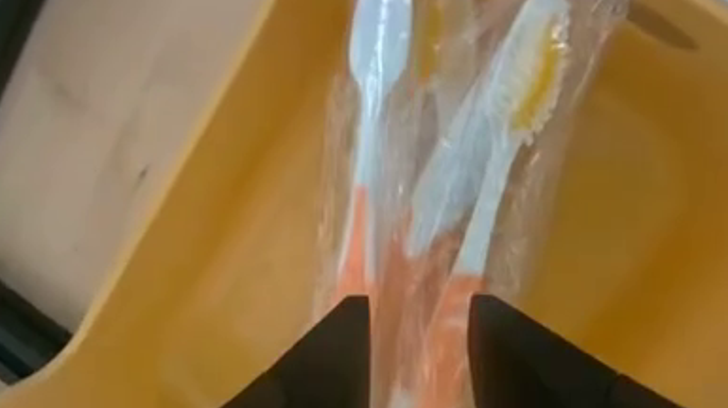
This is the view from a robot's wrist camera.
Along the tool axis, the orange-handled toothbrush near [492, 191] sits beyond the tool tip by 3 cm.
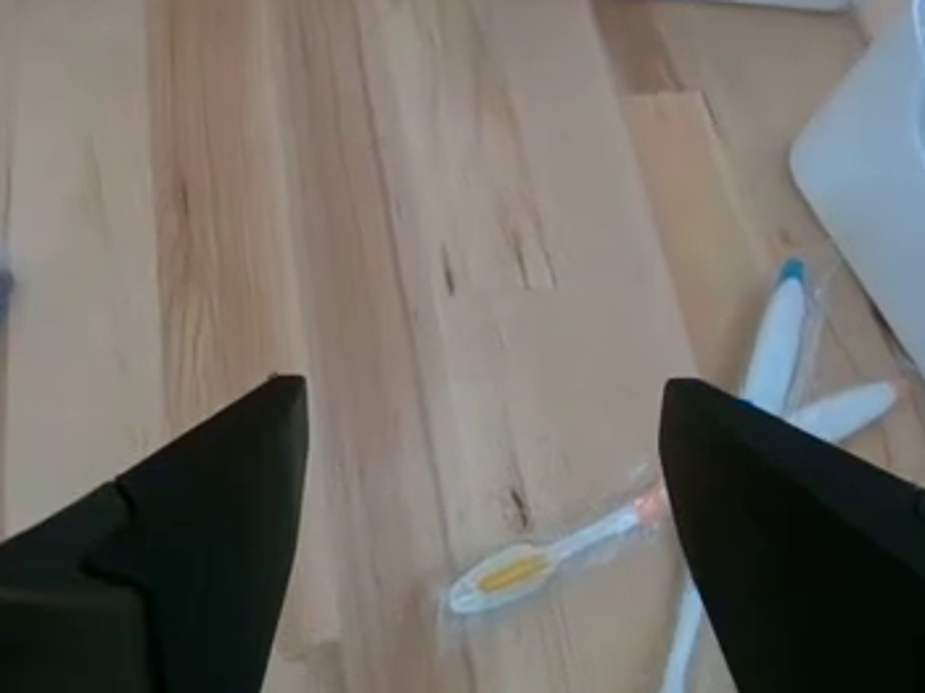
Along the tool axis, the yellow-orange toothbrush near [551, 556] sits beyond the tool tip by 11 cm.
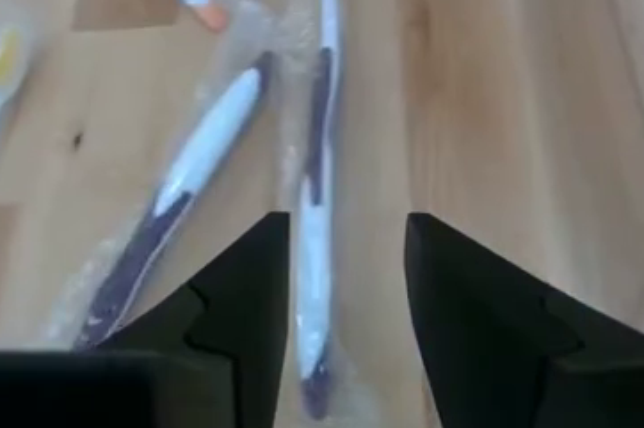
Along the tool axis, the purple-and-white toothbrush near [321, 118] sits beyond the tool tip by 10 cm.
